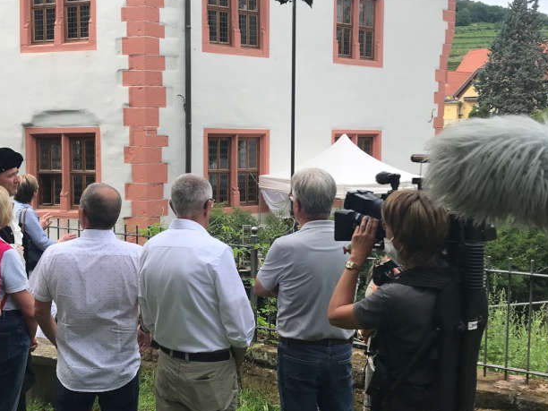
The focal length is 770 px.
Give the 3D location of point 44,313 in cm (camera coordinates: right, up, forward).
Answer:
(-125, -59, 415)

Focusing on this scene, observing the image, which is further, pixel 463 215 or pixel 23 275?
pixel 23 275

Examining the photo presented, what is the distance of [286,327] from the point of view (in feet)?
13.1

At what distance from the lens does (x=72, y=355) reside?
13.0 feet

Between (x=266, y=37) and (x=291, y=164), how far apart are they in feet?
8.81

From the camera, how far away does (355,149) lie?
16137mm

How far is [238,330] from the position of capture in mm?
3805

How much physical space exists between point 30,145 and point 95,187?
11603 millimetres

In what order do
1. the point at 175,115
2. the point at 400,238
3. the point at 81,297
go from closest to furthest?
the point at 400,238
the point at 81,297
the point at 175,115

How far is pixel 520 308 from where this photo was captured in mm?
10959

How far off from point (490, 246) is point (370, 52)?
7328 mm

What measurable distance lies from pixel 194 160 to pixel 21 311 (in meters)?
10.8

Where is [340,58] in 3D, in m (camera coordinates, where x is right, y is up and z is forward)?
(1.50, 3.31, 17.48)

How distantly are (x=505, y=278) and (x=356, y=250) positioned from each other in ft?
31.8

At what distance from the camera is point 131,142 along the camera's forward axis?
14145mm

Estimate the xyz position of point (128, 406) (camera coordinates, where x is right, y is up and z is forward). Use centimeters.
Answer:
(-77, -107, 405)

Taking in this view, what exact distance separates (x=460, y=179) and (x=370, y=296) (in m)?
0.86

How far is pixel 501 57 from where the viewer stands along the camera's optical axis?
49595mm

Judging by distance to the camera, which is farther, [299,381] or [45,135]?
[45,135]

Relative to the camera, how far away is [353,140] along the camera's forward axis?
17974 millimetres

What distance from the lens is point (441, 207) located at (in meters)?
2.74

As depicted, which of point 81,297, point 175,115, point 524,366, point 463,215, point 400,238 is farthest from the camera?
point 175,115

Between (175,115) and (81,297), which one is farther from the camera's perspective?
(175,115)
